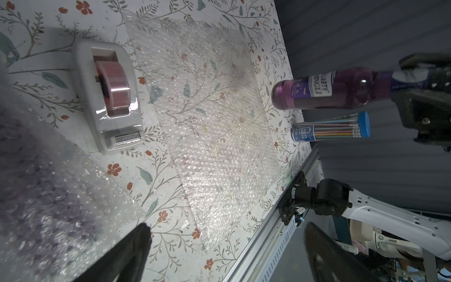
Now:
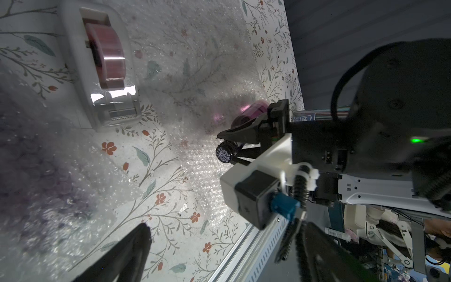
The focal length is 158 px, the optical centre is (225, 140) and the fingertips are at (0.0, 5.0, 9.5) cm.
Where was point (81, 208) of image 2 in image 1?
[88, 231]
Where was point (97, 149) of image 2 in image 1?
[103, 174]
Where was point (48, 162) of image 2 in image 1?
[60, 188]
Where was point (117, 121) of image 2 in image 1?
[122, 145]
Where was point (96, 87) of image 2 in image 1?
[103, 115]
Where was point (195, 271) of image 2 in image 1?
out of view
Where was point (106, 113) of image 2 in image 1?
[112, 139]
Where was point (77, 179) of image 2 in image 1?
[84, 202]
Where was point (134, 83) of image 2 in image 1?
[138, 108]
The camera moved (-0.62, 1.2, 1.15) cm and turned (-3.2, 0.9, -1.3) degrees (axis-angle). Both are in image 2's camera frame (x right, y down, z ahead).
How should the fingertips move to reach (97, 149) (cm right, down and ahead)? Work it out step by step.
In image 1: (103, 174)
Lens distortion: small, but non-square pixels can throw off triangulation
Depth ≈ 17.3 cm
Right of the camera = (x - centre x) · depth / focal length = (97 - 225) · 17.3 / 158 = -14.0 cm
Down from the camera = (y - centre y) · depth / focal length = (149 - 140) · 17.3 / 158 = 1.0 cm
From the fingertips = (right, down, depth) - fingertips = (-14.0, 1.0, 17.3) - (0.0, 5.0, 9.5) = (-14.0, -4.0, 7.8) cm
If I closed now, would that point be between the fingertips? no
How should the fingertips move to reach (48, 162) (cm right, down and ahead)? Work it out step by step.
In image 1: (60, 188)
Lens distortion: small, but non-square pixels can throw off triangulation
Depth ≈ 12.8 cm
Right of the camera = (x - centre x) · depth / focal length = (48 - 225) · 12.8 / 158 = -14.3 cm
Down from the camera = (y - centre y) · depth / focal length = (162 - 140) · 12.8 / 158 = 1.8 cm
From the fingertips = (right, down, depth) - fingertips = (-14.3, 1.8, 12.8) - (0.0, 5.0, 9.5) = (-14.3, -3.2, 3.3) cm
If I closed now, would that point be between the fingertips? no
